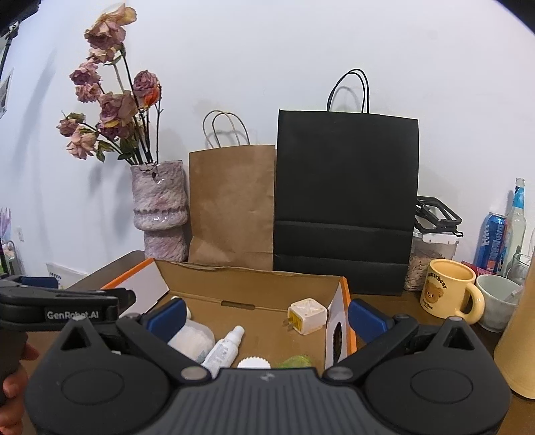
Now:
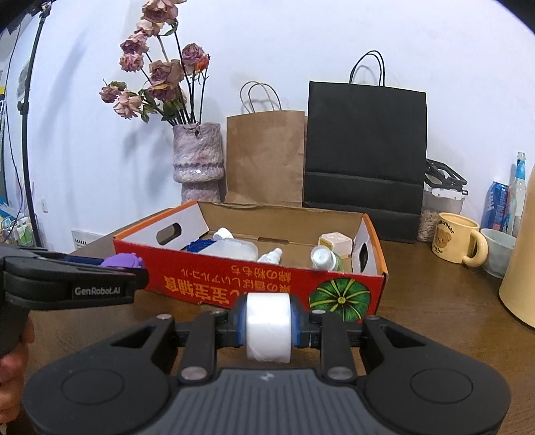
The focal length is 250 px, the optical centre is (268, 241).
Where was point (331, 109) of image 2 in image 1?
[304, 145]
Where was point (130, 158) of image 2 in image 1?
[95, 193]
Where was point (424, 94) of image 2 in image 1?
[416, 121]
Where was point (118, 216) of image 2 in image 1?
[88, 254]
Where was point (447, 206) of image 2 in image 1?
[439, 251]
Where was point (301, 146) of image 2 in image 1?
[271, 187]
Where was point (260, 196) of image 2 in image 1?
[226, 246]
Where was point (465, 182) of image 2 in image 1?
[459, 221]
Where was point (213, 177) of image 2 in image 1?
[174, 224]
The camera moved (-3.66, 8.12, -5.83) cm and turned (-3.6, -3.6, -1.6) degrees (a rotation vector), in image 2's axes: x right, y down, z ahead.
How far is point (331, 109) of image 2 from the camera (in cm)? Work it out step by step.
Same point in image 1: (304, 145)
Lens distortion: too large to triangulate
Depth: about 44.8 cm
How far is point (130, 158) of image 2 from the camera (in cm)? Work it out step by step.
Same point in image 1: (95, 193)
Lens distortion: too large to triangulate
Depth: about 76.5 cm
